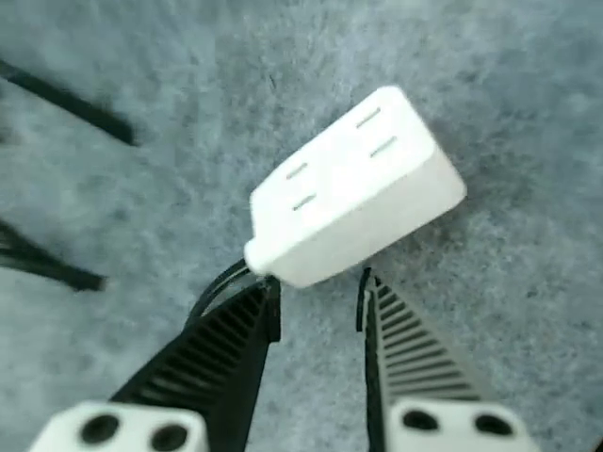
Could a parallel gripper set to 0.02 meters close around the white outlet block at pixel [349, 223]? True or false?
False
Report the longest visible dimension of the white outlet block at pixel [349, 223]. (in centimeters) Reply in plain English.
The estimated length of the white outlet block at pixel [349, 223] is 5.5 centimeters.
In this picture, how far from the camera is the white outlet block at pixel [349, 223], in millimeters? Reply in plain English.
The camera sees the white outlet block at pixel [349, 223] at a depth of 98 millimeters.
